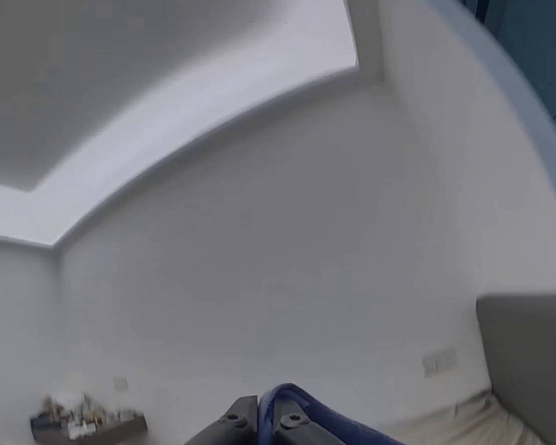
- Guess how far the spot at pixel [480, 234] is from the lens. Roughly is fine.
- Roughly 1.0 metres.
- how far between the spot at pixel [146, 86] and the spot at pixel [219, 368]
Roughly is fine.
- Roughly 1.8 metres.
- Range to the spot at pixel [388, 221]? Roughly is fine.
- Roughly 1.4 metres.
